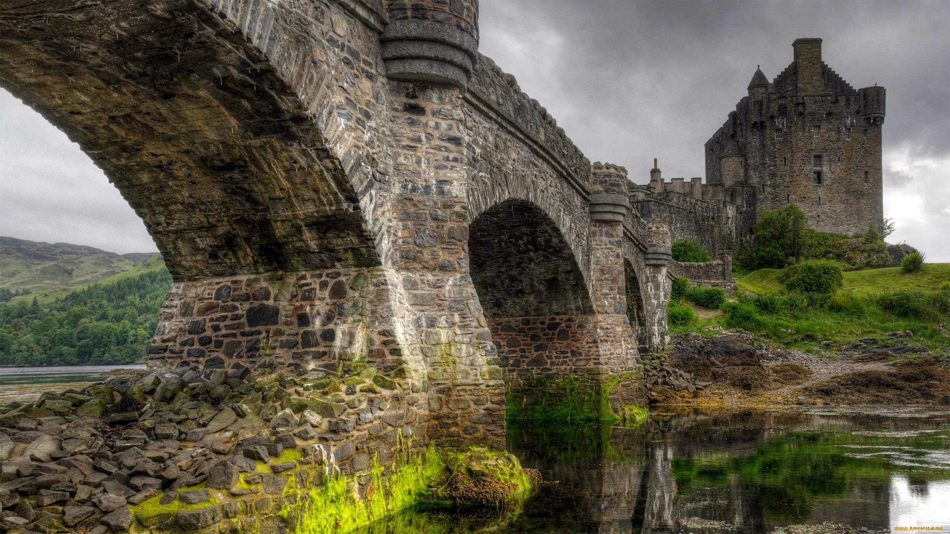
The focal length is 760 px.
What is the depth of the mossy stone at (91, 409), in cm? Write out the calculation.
Endpoints: (77, 407), (106, 408)
Actual span ≈ 22.8 cm
Span in the image = √((106 − 77)² + (408 − 407)²) = 29 px
Depth = focal length × actual span ÷ span in the image = 760 × 22.8 ÷ 29 = 597.5 cm
